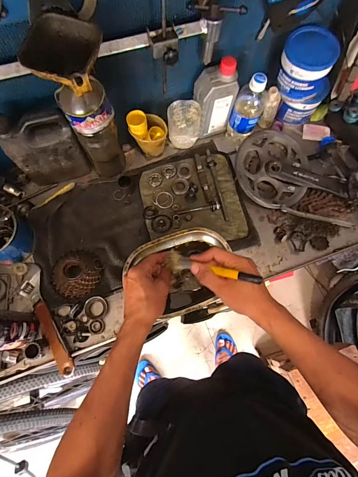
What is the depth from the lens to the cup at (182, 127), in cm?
64.4
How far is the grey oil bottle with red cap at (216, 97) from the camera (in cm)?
62.0
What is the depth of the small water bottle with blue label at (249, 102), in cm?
62.7
